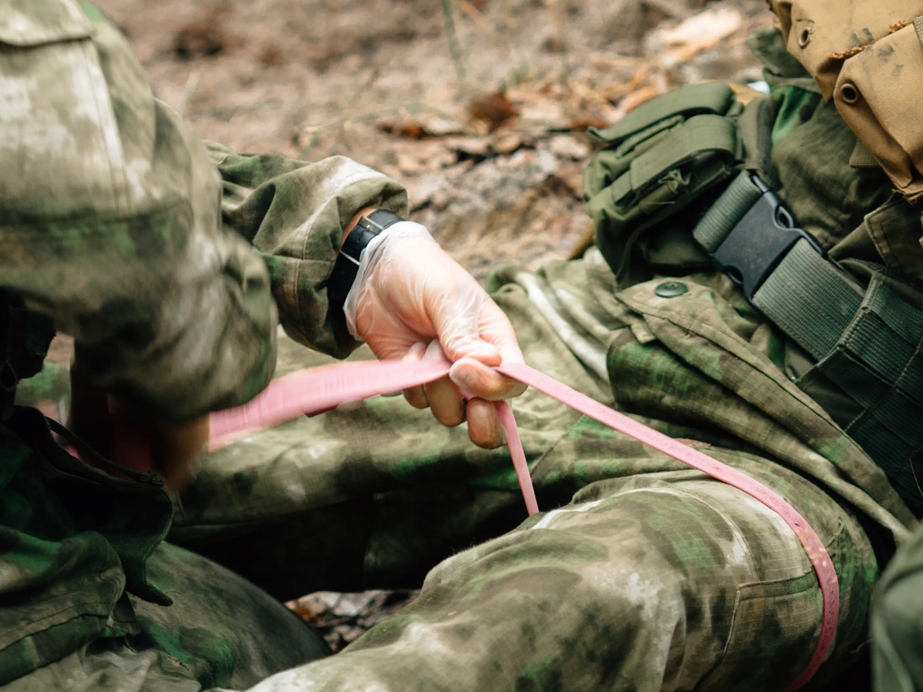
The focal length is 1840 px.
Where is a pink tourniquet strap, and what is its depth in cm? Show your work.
Pixel: (423, 371)
Edges: (282, 376), (834, 562)
Span in the image = sqrt((834 - 282)^2 + (562 - 376)^2) = 582 px
Actual span ≈ 32.8 cm
Depth = focal length * actual span / span in the image = 1840 * 32.8 / 582 = 103.7 cm
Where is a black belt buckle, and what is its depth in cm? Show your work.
Pixel: (759, 241)
Edges: (738, 284), (780, 198)
Span in the image = sqrt((780 - 738)^2 + (284 - 198)^2) = 96 px
Actual span ≈ 6.2 cm
Depth = focal length * actual span / span in the image = 1840 * 6.2 / 96 = 118.8 cm
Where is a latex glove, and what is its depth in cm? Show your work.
Pixel: (438, 327)
Edges: (384, 247), (502, 442)
Span in the image = sqrt((502 - 384)^2 + (442 - 247)^2) = 228 px
Actual span ≈ 13.5 cm
Depth = focal length * actual span / span in the image = 1840 * 13.5 / 228 = 108.9 cm
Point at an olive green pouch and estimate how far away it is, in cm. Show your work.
Pixel: (665, 176)
Edges: (609, 265), (725, 84)
Span in the image = sqrt((725 - 609)^2 + (265 - 84)^2) = 215 px
Actual span ≈ 14.5 cm
Depth = focal length * actual span / span in the image = 1840 * 14.5 / 215 = 124.1 cm
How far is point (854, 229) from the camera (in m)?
1.181
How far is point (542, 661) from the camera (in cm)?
92.4
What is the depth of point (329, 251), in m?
1.087
